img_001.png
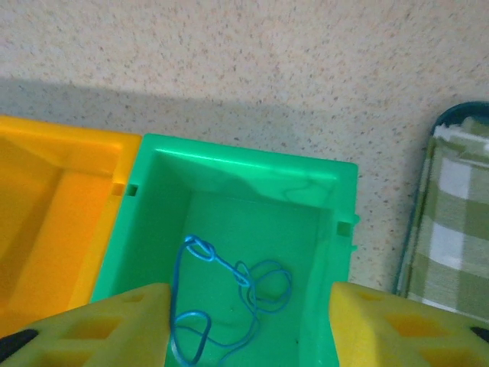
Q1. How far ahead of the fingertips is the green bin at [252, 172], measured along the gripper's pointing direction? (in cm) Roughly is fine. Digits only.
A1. 9

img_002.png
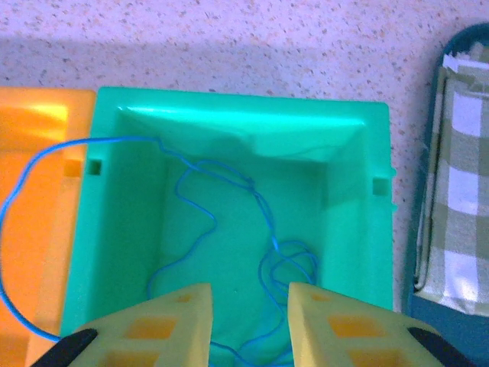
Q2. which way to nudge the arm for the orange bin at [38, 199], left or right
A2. left

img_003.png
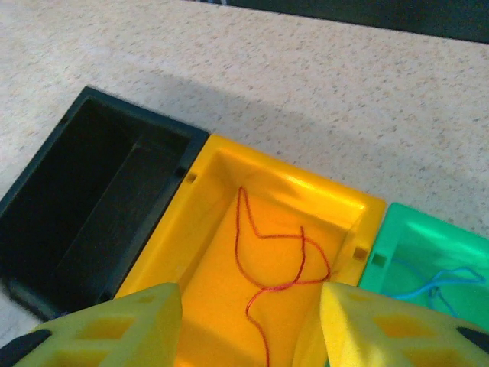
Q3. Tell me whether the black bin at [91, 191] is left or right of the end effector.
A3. left

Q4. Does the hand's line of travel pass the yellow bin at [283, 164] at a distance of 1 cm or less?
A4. No

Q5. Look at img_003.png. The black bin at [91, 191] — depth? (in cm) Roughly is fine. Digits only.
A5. 28

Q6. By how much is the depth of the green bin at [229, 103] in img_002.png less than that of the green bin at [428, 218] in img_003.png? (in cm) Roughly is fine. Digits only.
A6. 4

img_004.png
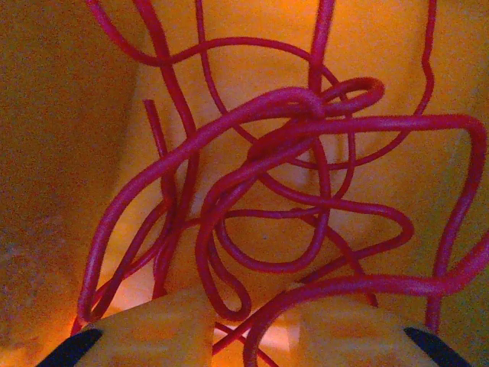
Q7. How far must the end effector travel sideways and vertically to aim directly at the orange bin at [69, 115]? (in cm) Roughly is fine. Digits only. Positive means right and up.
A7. (-5, 5)

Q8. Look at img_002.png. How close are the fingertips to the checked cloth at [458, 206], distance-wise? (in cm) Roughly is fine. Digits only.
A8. 15

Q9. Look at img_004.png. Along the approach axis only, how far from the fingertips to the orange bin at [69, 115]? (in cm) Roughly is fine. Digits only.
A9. 1

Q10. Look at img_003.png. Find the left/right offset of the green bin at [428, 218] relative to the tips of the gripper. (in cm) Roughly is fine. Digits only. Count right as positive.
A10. 10

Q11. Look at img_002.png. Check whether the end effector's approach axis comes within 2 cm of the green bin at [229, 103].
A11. No

